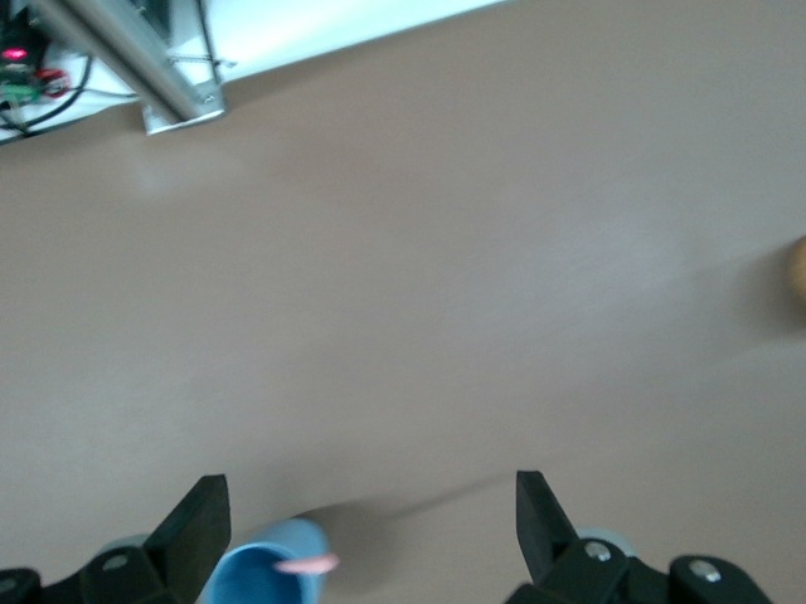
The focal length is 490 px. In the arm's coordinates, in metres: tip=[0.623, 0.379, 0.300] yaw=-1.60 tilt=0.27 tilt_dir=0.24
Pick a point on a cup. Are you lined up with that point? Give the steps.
Cup: at (257, 576)
Where the gripper would land: (416, 413)
Error right in the image ≈ -0.128 m
Error up in the image ≈ -0.127 m
Image right, in the arm's axes = (cos(yaw), sin(yaw)) = (cos(-1.60), sin(-1.60)) = (-0.029, -1.000)
Image up, in the arm's axes = (-sin(yaw), cos(yaw)) = (1.000, -0.029)
Move = error right × image right + error up × image up = -0.128 × (-0.029, -1.000) + (-0.127) × (1.000, -0.029) = (-0.123, 0.132) m
Target = tip + move = (0.623, 0.379) + (-0.123, 0.132) = (0.500, 0.511) m
Distance to move = √((-0.123)² + 0.132²) = 0.180 m
Lined up (within 0.02 m)? 0.180 ≥ 0.02, so no
